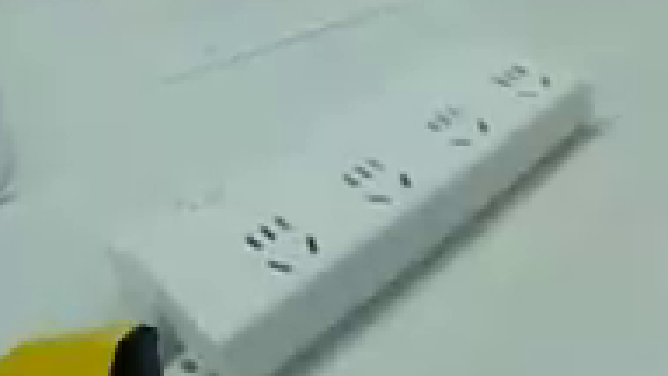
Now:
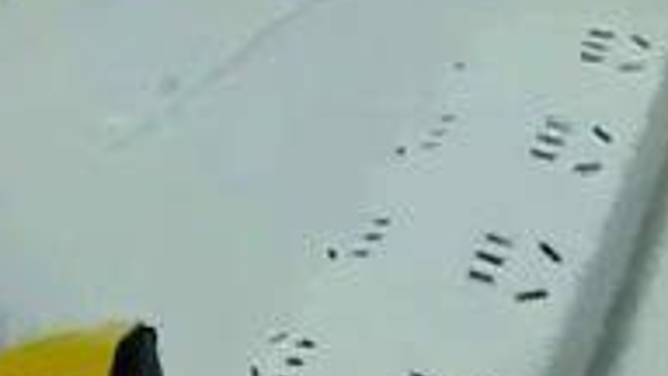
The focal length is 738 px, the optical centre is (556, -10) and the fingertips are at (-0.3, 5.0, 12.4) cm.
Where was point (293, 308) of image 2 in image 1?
[223, 177]
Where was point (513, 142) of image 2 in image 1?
[418, 115]
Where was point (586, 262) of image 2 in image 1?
[428, 194]
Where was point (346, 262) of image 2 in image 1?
[269, 161]
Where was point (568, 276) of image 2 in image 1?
[411, 197]
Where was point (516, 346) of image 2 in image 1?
[353, 223]
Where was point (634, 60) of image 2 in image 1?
[533, 91]
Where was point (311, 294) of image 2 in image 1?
[238, 173]
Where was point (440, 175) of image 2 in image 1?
[356, 124]
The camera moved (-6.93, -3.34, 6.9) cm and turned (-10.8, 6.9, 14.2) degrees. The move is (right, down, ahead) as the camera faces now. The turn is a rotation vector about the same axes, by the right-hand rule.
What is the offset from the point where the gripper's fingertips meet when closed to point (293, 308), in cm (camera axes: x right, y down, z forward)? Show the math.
Match in image 1: (223, 177)
Lens distortion: large, but it mostly cancels out here
Without the rotation = (223, 177) rotated by (10.8, -6.9, -14.2) degrees = (168, 130)
Shift in y = 130 - 308 = -178 px
Pixels from centre = 130 - (-10) = 140 px
Depth = (focal length · move down - pixels from centre · move ahead) / shift = (738 · (-3.34) - 140 · 6.9) / (-178) = (-2464.92 - 966) / (-178) = -3430.92 / (-178) = 19.3 cm
Right of the camera ≈ -7.7 cm
Down from the camera ≈ 9.3 cm
Offset = (right, down, depth) - fingertips = (-7.7, 9.3, 19.3) - (-0.3, 5.0, 12.4) = (-7.4, 4.3, 6.9) cm
If I closed now, would that point be between the fingertips? no
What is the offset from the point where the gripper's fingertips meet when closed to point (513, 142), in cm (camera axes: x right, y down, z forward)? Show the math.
Match in image 1: (418, 115)
Lens distortion: small
Without the rotation = (418, 115) rotated by (10.8, -6.9, -14.2) degrees = (346, 19)
Shift in x = 346 - 513 = -167 px
Pixels from centre = 346 - 556 = -210 px
Depth = (focal length · move right - pixels from centre · move ahead) / shift = (738 · (-6.93) - (-210) · 6.9) / (-167) = (-5114.34 - (-1449)) / (-167) = -3665.34 / (-167) = 21.9 cm
Right of the camera = (x - centre x) · depth / focal length = (513 - 556) · 21.9 / 738 = -1.3 cm
Down from the camera = (y - centre y) · depth / focal length = (142 - (-10)) · 21.9 / 738 = 4.5 cm
Offset = (right, down, depth) - fingertips = (-1.3, 4.5, 21.9) - (-0.3, 5.0, 12.4) = (-1.0, -0.5, 9.5) cm
If I closed now, would that point be between the fingertips? no
